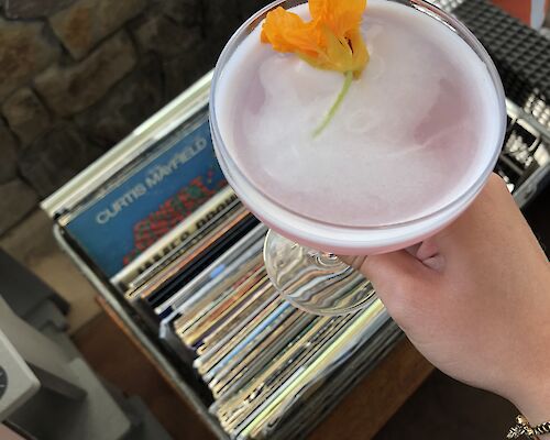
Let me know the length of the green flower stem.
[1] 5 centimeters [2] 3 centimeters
2
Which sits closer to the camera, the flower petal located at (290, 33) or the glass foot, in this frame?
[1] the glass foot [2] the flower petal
2
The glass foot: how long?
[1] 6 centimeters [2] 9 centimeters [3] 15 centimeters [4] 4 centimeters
1
